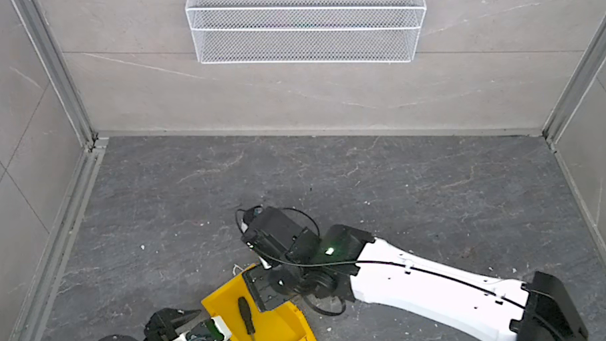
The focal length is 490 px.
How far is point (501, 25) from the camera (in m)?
1.046
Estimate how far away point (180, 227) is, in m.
1.062
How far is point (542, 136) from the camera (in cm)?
126.4
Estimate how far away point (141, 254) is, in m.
1.018
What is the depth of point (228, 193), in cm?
112.2
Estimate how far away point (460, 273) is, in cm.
51.9
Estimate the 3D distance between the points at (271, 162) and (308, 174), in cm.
9.7
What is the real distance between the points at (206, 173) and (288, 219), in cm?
57.8
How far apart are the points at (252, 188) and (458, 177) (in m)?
0.486
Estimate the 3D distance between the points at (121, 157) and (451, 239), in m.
0.795
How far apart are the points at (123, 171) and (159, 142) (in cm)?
11.8
